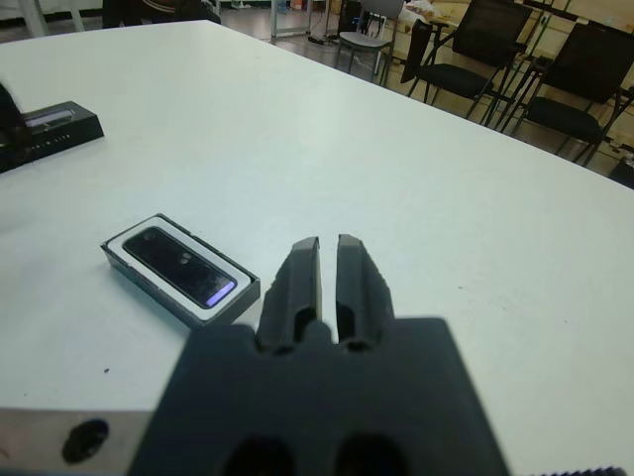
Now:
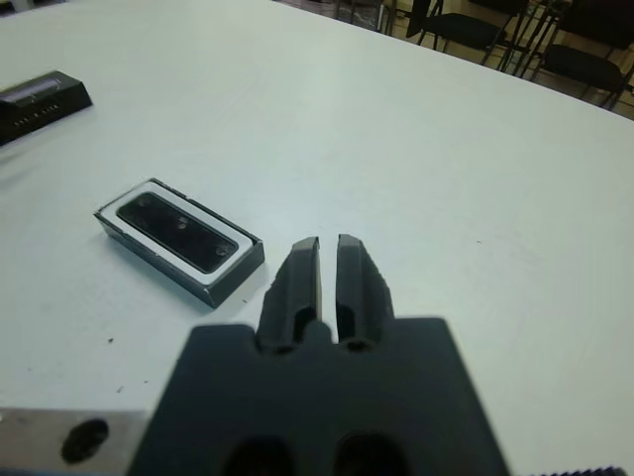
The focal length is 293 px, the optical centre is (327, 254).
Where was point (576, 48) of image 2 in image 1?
[557, 100]
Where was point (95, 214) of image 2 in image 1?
[102, 246]
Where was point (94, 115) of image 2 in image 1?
[104, 147]
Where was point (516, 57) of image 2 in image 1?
[502, 106]
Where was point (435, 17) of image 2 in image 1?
[428, 66]
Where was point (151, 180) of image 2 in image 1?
[157, 215]
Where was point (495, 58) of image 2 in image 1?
[483, 106]
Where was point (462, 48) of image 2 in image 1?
[451, 96]
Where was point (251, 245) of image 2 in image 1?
[249, 283]
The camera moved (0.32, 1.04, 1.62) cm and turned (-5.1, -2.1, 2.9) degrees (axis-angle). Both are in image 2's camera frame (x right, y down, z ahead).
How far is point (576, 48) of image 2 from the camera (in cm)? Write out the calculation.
Match in image 1: (557, 100)
Lens distortion: too large to triangulate
Estimated depth ≈ 185.2 cm
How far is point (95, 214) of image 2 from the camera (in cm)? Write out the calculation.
Match in image 1: (102, 246)
Lens distortion: small
Corrected for the turn = (102, 246) rotated by (5.1, 2.1, -2.9) degrees = (117, 231)
Disparity in x = 117 - 95 = 22 px
Pixels from centre = 117 - 327 = -210 px
Depth = (focal length * move right - pixels from centre * move ahead) / disparity = (293 * 0.32 - (-210) * 1.62) / 22 = (93.76 - (-340.2)) / 22 = 433.96 / 22 = 19.7 cm
